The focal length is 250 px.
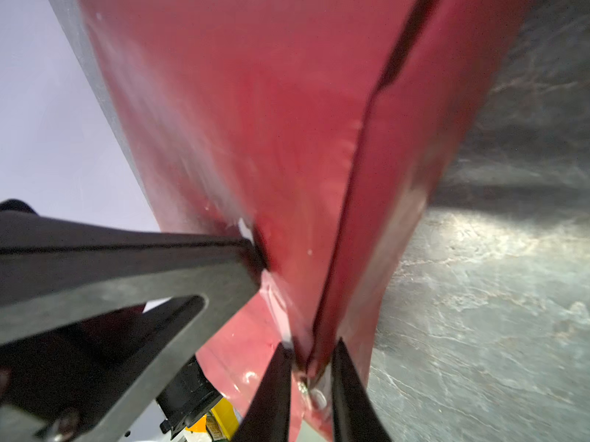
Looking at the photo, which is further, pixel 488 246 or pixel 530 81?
pixel 488 246

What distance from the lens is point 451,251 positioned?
0.366 feet

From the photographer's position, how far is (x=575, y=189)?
73 mm

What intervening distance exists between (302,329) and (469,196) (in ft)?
0.268

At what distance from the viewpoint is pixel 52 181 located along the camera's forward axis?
19.32 inches

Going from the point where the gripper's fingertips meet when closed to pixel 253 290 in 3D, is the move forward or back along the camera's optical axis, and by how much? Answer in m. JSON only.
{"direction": "back", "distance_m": 0.021}

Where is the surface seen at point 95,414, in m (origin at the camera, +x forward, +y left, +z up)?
(0.076, 0.057, -0.052)

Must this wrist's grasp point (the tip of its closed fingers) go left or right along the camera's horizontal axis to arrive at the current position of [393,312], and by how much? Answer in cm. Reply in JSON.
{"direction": "right", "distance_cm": 5.8}

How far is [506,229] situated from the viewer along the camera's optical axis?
3.61 inches

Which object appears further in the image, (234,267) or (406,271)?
(406,271)

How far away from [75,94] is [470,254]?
0.666 meters

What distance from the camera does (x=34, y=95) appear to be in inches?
18.18

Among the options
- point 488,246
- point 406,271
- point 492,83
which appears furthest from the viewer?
point 406,271

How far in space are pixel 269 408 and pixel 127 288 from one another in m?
0.044

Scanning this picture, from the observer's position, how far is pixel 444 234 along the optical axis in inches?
4.35

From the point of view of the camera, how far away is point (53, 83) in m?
0.471

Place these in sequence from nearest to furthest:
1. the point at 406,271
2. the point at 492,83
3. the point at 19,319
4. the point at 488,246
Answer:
1. the point at 19,319
2. the point at 492,83
3. the point at 488,246
4. the point at 406,271

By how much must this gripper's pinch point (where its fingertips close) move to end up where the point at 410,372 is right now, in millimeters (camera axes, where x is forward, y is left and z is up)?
(75, -75, -51)

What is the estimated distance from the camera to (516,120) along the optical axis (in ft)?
0.250

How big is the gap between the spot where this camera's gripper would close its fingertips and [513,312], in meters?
0.091

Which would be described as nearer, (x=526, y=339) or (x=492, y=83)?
(x=492, y=83)

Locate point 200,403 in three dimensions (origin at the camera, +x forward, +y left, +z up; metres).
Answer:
(0.359, 0.129, -0.235)

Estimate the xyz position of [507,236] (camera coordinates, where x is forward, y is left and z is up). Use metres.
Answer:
(0.092, -0.084, -0.006)

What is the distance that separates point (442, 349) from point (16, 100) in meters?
0.696

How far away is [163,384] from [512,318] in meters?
0.138

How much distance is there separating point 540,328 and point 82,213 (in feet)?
2.226

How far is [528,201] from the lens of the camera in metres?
0.083
